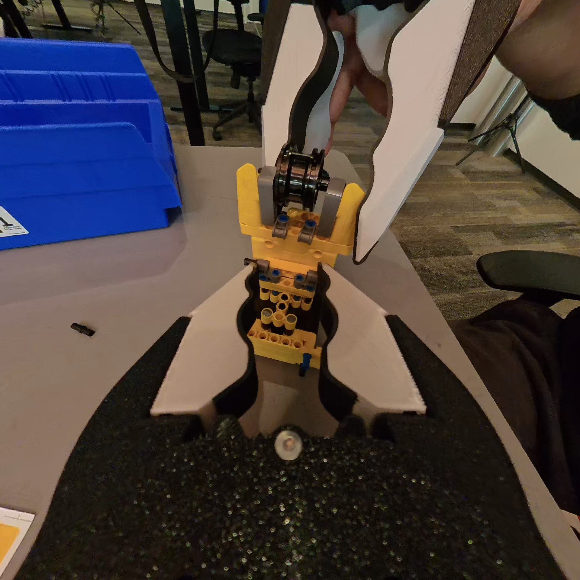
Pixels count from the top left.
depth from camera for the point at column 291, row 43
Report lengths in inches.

The depth is 5 inches.

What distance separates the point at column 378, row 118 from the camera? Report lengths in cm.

About 252 centimetres from the camera.

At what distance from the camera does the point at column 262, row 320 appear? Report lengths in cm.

Maybe 16 centimetres.

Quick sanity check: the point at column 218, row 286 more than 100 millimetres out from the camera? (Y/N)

Y

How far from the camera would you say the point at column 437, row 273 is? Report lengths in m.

Maybe 1.30 metres.

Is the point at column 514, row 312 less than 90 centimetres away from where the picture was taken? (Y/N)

Y

